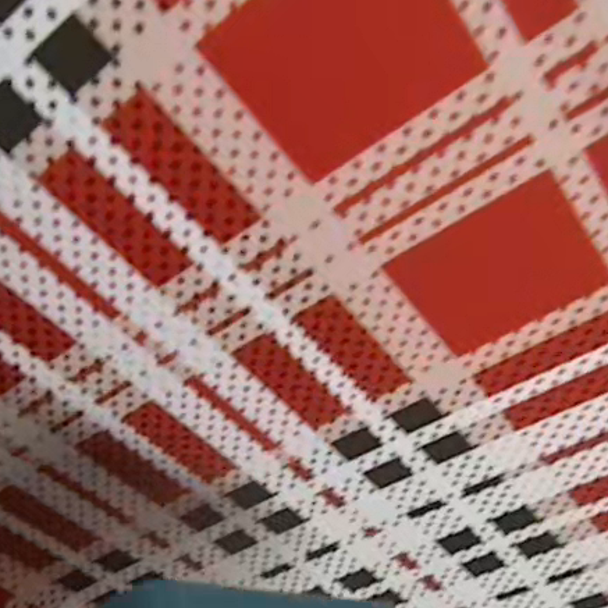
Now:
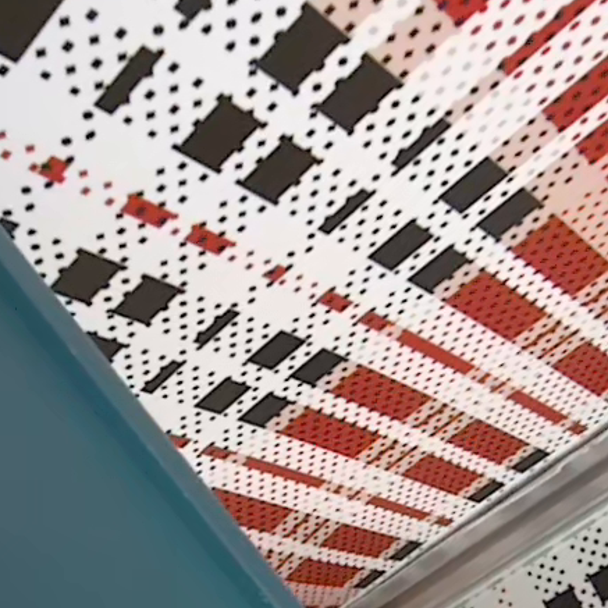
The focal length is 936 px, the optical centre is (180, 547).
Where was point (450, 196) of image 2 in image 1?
[575, 604]
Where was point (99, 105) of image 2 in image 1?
[406, 514]
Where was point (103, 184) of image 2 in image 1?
[391, 543]
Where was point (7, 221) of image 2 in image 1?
[335, 545]
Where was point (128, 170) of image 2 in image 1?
[406, 542]
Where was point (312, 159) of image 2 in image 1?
[503, 564]
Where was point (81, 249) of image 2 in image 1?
[363, 567]
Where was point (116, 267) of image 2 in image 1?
[376, 581]
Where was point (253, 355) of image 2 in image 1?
out of view
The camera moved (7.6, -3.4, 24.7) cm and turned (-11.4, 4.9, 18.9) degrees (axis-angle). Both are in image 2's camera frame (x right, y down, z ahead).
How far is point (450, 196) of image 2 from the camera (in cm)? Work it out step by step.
Same point in image 1: (575, 604)
Lens distortion: small, but non-square pixels can throw off triangulation
Depth by eye ~ 35.4 cm
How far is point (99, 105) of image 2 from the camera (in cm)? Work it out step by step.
Same point in image 1: (406, 514)
Lens distortion: small, but non-square pixels can throw off triangulation
Depth by eye ~ 26.5 cm
